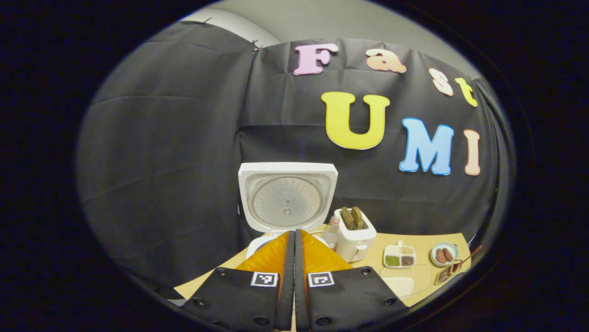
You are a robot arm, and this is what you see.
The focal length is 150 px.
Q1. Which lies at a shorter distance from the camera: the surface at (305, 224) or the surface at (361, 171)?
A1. The surface at (305, 224).

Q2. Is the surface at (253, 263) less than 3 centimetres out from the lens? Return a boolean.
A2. False

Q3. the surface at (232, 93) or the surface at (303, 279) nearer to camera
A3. The surface at (303, 279).

